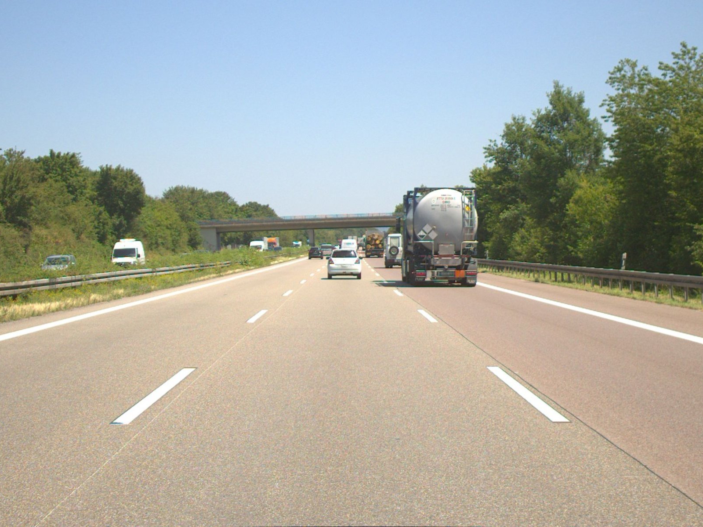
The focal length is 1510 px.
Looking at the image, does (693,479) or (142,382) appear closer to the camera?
(693,479)

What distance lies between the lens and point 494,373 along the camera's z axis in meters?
18.1

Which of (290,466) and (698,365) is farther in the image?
(698,365)

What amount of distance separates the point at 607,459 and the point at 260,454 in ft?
8.31

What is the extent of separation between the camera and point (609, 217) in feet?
253

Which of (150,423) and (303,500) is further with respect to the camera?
(150,423)

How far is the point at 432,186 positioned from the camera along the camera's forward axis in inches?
2317

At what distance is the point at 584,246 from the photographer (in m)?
77.9

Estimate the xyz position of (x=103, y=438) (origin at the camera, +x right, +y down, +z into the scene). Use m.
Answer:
(-1.97, 1.38, 11.94)

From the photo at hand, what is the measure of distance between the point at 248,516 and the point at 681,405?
6.98 m

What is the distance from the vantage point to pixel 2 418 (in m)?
13.3

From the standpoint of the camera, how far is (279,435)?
39.9 feet

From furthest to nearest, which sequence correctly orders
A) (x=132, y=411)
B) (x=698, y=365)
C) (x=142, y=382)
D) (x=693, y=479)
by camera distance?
(x=698, y=365), (x=142, y=382), (x=132, y=411), (x=693, y=479)

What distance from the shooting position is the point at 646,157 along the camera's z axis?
62672 millimetres

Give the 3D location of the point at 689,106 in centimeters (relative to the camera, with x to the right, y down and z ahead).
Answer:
(1252, -577, 5569)

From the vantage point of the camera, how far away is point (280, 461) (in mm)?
10615

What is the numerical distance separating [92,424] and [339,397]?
3122 millimetres

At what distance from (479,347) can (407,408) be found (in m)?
8.54

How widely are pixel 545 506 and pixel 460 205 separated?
49.5 metres

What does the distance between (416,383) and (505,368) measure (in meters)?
2.30

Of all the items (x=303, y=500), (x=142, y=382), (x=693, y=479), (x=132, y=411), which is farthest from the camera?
(x=142, y=382)

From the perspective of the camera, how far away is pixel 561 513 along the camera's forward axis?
8610mm

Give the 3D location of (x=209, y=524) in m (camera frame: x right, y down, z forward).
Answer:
(-0.78, 1.41, 8.21)
